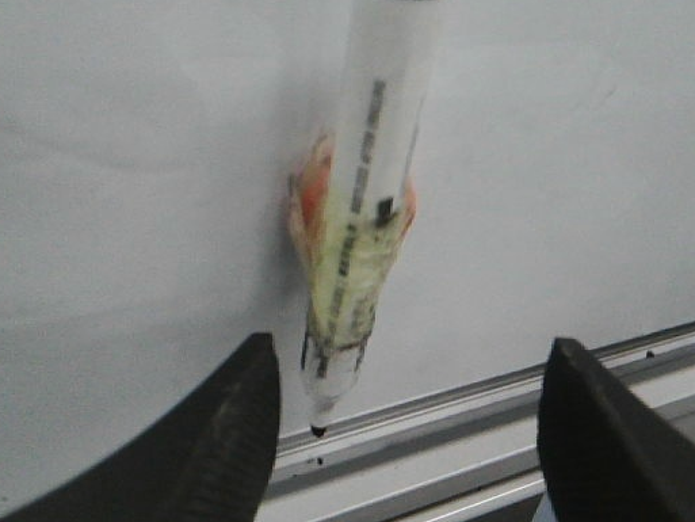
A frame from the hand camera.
**Question:** how far left right up down to get on the whiteboard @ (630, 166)
Roughly is fine.
**Answer:** right 0.06 m, up 0.01 m

**Question:** Quick check: fingertips to the marker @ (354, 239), along the approach axis, how far? Roughly is fine.
**Answer:** 0.03 m

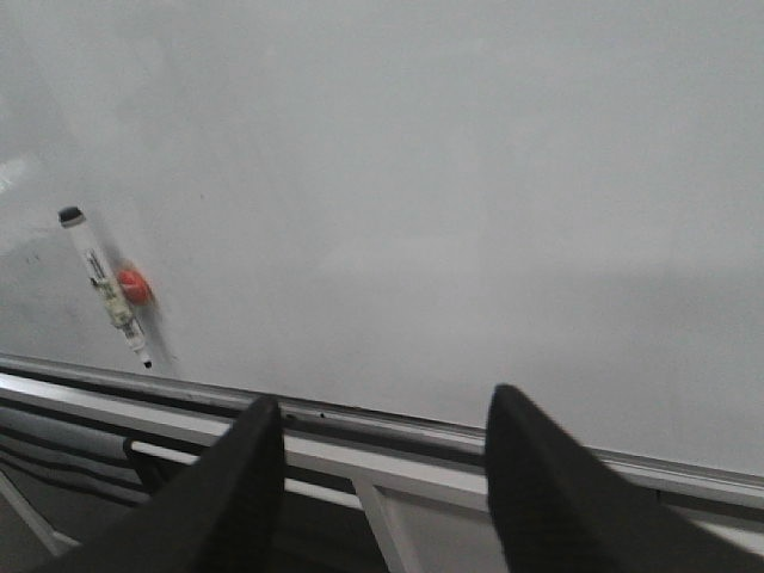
**Question:** how far left right up down to get on the whiteboard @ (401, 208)
Roughly is fine.
**Answer:** right 0.01 m, up 0.00 m

**Question:** Quick check: fingertips to the black cap @ (69, 215), along the approach axis, how far? Roughly is fine.
**Answer:** 0.29 m

